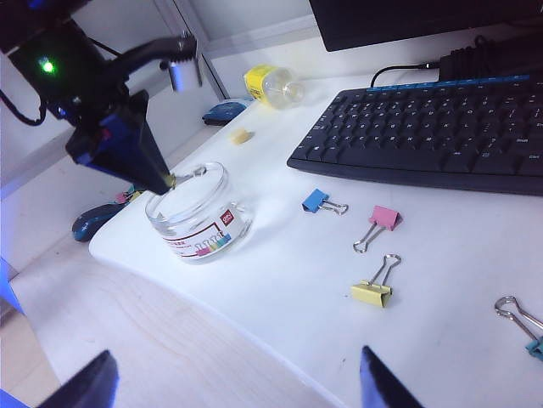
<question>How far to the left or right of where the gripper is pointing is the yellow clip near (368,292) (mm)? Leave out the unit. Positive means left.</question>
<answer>-73</answer>
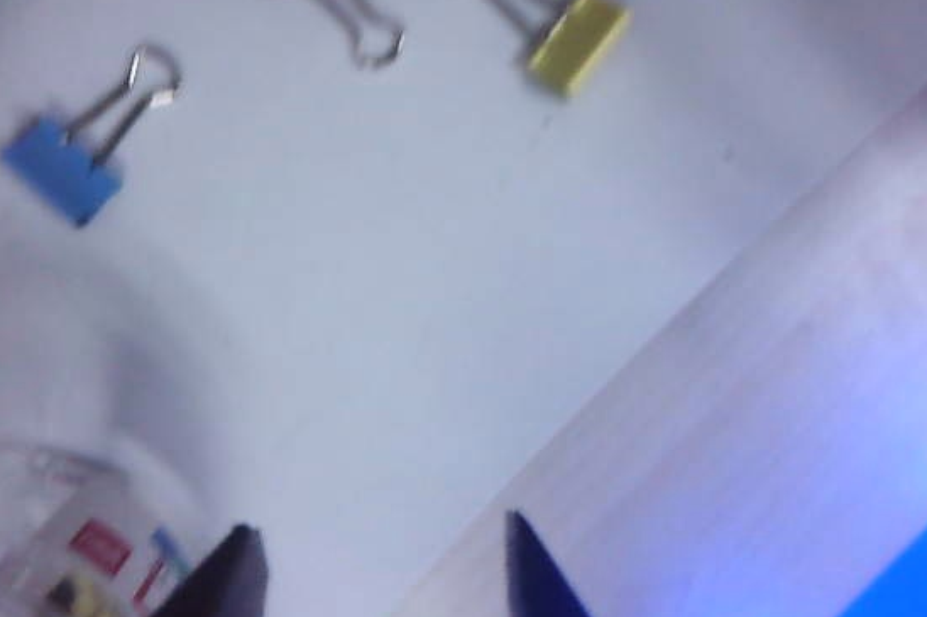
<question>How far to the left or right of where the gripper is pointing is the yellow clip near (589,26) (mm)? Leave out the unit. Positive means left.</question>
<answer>-42</answer>
